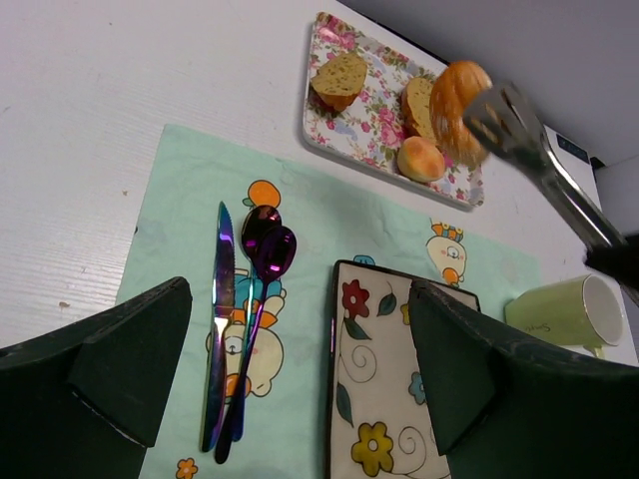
The bread located at (454, 100): less than 200mm from camera? -> No.
Given the plate located at (384, 400) and the floral tray located at (364, 131), return the one farther from the camera. -> floral tray
The knife located at (222, 310) or the spot at (185, 19): which one is farther away from the camera? -> spot at (185, 19)
how far away is the spot at (294, 91) from the camera in this shot
Measure in mm. -> 474
Need the farther of the spot at (541, 402) and the spot at (344, 53) from the camera. -> spot at (344, 53)
I'd like the distance from the camera to the spot at (424, 99). Measure in mm. -> 551
Give me the direct distance from the knife located at (222, 310) to the plate located at (384, 400). Measure in mm. -> 187
